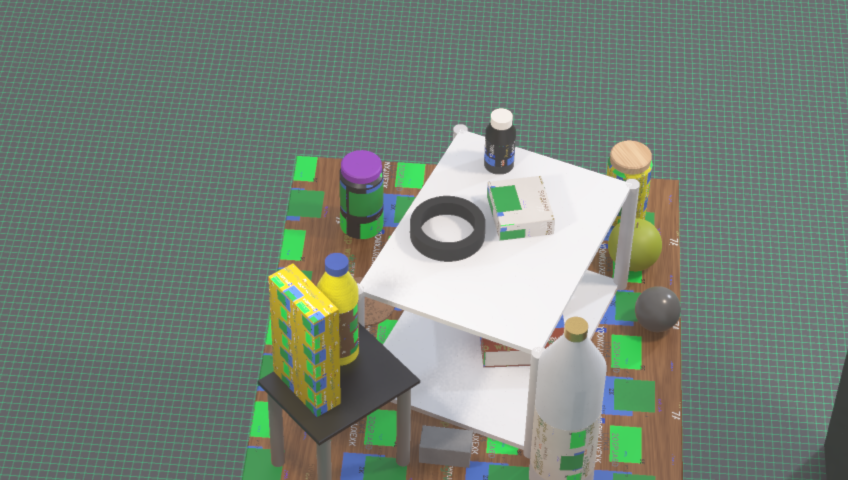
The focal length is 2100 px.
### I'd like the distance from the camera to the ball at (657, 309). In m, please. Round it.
3.0

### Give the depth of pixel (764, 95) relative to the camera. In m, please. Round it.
4.4

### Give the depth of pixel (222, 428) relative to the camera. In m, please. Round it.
3.7

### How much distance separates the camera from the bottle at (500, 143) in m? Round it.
2.9

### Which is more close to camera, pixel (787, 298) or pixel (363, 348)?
pixel (363, 348)

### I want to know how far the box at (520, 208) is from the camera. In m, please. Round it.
2.9

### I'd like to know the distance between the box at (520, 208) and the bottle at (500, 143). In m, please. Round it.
0.1

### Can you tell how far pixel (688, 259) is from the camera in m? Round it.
4.0

